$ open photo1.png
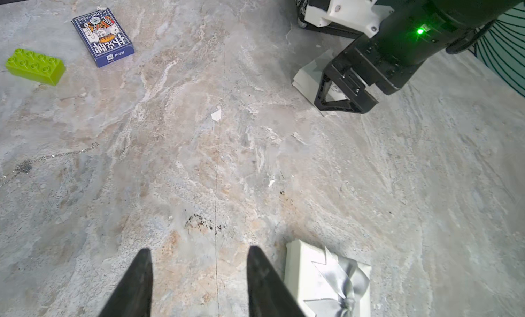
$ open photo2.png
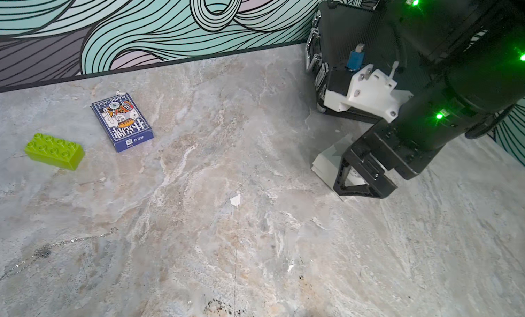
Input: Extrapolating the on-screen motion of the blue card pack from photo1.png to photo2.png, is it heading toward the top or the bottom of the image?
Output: The bottom
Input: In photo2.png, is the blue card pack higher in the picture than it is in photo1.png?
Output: No
